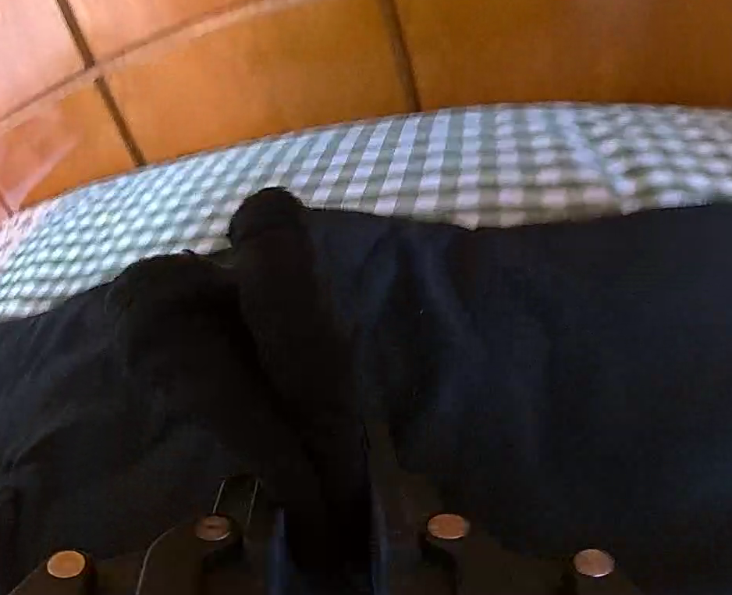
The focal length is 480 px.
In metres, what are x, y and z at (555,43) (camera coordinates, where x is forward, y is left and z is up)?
(0.385, -0.183, 0.236)

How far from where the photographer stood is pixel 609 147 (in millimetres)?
316

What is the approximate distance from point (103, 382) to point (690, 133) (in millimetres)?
466

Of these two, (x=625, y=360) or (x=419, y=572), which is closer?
(x=419, y=572)

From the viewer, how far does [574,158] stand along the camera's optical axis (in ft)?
1.020

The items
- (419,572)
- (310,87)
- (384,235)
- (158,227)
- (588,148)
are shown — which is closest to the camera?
(419,572)

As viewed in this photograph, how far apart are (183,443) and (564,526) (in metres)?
0.172

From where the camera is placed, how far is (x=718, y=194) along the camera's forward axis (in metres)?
0.253

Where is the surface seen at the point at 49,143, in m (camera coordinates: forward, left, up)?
(0.588, 0.470, 0.236)

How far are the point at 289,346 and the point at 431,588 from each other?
5.1 centimetres

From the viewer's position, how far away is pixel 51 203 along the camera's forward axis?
545mm

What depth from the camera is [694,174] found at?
0.894 feet

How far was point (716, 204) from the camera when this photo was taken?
0.235 meters

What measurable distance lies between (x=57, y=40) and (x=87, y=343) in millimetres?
461

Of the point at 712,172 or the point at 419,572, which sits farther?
the point at 712,172

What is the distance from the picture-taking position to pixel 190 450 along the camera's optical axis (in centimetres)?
20.9

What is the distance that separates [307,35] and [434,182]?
23.8 cm

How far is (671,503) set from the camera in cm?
13.9

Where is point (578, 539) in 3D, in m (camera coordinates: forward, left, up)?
(0.138, -0.074, -0.081)

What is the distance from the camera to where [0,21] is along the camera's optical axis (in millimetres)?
441

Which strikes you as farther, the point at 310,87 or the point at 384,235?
the point at 310,87

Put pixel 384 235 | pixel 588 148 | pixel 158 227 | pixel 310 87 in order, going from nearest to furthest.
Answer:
pixel 384 235, pixel 588 148, pixel 158 227, pixel 310 87

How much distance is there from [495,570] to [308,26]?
483 millimetres
